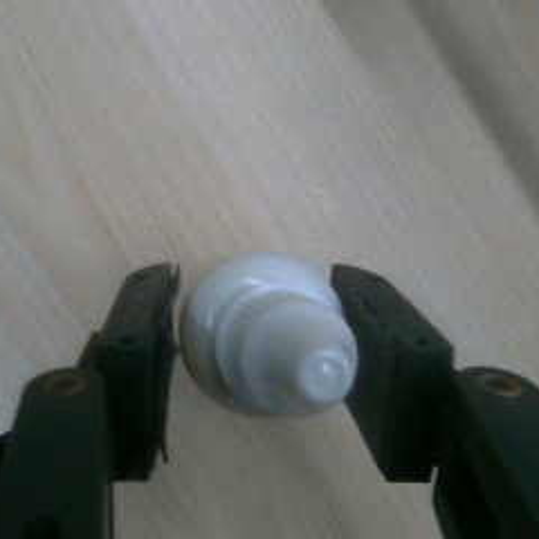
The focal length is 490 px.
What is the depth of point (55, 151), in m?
0.133
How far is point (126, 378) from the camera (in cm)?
7.3
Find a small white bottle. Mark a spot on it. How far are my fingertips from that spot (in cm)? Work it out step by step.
Where the fingertips would meet: at (244, 297), depth ≈ 11.2 cm
Small white bottle: at (268, 342), depth ≈ 7.4 cm
Ahead = object depth − fingertip depth = 7.4 − 11.2 = -3.8 cm
Right of the fingertips ≈ 0.1 cm
Down from the fingertips ≈ 0.4 cm
Straight-line distance = √(ahead² + right² + down²) = √((-3.8)² + 0.1² + 0.4²) = 3.8 cm
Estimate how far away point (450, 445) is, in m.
0.069
